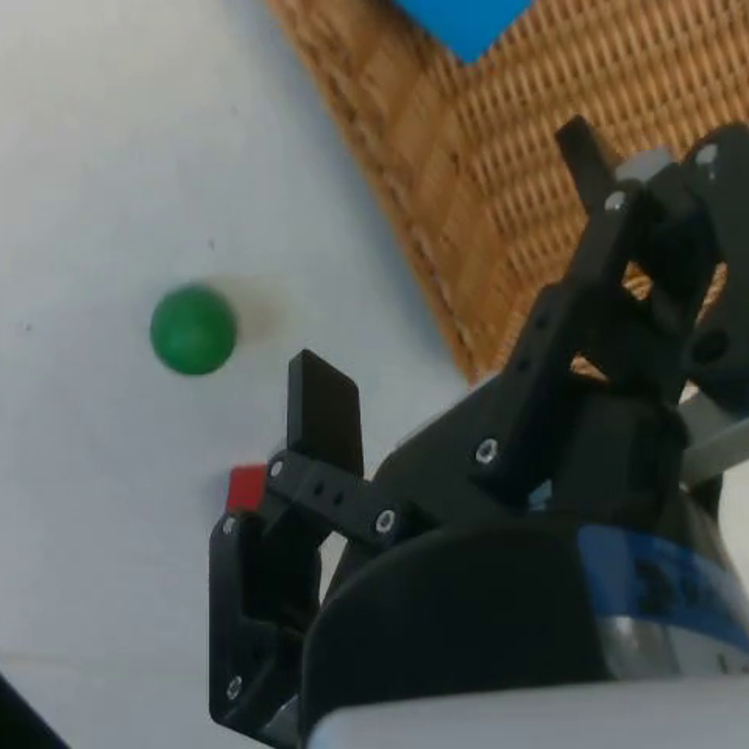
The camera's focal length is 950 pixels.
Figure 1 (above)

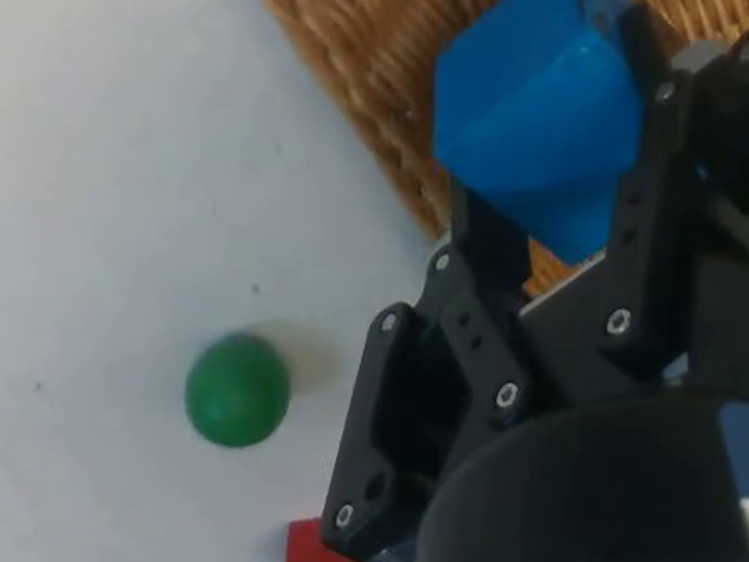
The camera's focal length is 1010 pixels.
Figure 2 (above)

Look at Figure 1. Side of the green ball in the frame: left.
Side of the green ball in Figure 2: left.
